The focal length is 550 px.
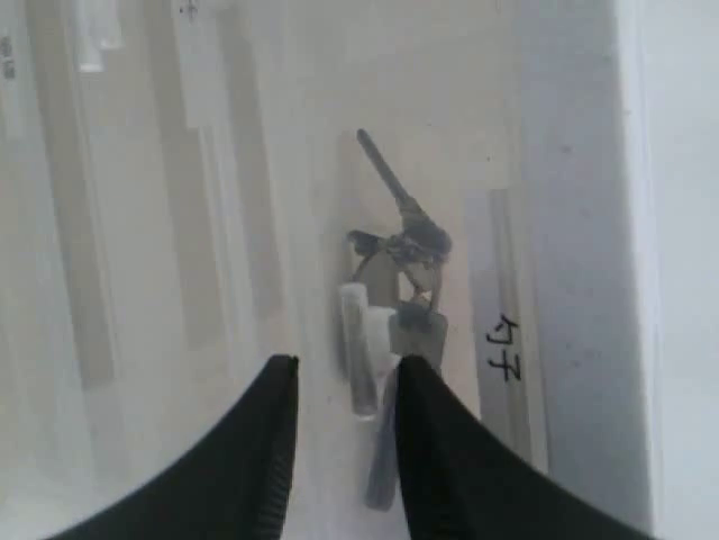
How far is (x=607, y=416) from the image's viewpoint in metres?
0.092

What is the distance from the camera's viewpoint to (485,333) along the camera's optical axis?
0.362 feet

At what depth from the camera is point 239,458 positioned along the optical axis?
77 millimetres

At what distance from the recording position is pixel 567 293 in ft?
0.304

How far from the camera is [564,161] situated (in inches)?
3.55

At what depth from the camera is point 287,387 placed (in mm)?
100

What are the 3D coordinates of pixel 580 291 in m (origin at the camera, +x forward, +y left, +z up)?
(0.091, -0.036, -0.007)

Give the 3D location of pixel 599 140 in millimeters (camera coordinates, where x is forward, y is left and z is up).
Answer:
(87, -38, 17)

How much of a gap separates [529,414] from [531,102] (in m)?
0.056

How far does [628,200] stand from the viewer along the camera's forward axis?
0.087 m

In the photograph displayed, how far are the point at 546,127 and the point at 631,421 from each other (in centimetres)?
5.0

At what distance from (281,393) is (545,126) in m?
0.063

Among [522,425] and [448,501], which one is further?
[522,425]

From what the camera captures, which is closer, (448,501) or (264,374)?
(448,501)

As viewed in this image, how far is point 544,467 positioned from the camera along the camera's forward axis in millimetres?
101

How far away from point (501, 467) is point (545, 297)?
30 mm

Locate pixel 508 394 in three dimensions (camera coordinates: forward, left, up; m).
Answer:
(0.108, -0.029, -0.028)

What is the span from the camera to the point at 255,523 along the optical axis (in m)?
0.068

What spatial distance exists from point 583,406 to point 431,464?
0.029 metres

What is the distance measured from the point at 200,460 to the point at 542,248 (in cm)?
6.3
